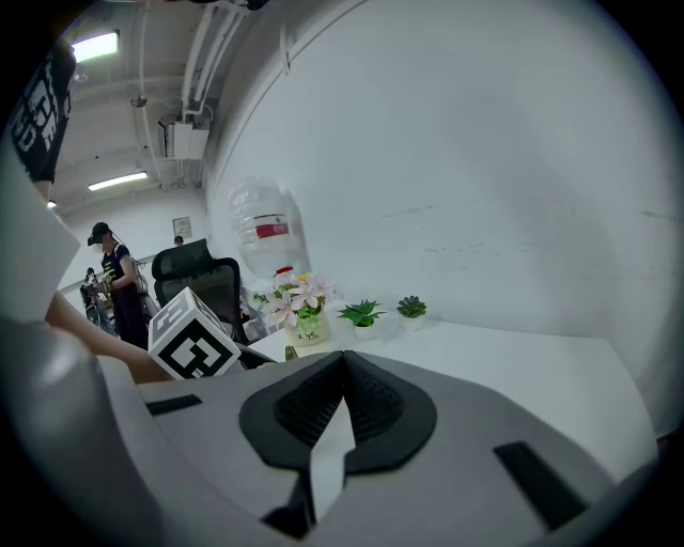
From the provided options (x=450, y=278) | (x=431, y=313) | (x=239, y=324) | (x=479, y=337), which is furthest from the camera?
(x=239, y=324)

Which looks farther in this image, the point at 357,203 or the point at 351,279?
the point at 351,279

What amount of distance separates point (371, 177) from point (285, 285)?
42.1 cm

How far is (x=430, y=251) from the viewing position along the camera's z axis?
41.9 centimetres

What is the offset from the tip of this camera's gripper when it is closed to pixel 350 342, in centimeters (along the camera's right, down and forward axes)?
(2.5, 12.6, 28.1)

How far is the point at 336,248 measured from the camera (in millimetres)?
659

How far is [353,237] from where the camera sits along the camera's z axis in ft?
1.930

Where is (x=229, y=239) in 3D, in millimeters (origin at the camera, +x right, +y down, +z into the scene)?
(-1609, -452, 1992)

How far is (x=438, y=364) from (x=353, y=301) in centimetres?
43.6

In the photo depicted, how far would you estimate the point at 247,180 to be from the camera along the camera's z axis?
0.636m

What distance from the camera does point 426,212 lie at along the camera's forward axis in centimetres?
39.8

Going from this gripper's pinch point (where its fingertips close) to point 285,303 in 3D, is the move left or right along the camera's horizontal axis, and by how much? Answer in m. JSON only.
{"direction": "left", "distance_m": 0.114}

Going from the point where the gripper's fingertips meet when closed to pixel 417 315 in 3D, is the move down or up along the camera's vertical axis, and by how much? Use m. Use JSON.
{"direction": "down", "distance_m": 0.054}

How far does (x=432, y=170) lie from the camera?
1.164 ft

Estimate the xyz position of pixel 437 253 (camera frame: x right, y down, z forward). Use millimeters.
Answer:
(262, -50, 407)

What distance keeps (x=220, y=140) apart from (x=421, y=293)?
3.079 metres

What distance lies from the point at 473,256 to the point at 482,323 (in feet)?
0.613

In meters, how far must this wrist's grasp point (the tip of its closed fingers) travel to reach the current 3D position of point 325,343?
0.322

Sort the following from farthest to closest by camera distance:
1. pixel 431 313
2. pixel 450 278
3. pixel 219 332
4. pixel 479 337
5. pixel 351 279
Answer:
pixel 351 279, pixel 431 313, pixel 450 278, pixel 479 337, pixel 219 332

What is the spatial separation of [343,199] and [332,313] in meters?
0.417

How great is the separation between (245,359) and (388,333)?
327mm

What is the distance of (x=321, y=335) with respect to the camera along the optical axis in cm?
39.6

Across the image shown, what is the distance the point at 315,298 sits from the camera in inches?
12.98

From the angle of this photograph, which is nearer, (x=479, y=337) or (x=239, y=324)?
(x=479, y=337)

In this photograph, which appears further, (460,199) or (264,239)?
(264,239)

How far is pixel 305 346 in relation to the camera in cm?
39.1

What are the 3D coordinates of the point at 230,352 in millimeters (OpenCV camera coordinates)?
(-109, 78, 128)
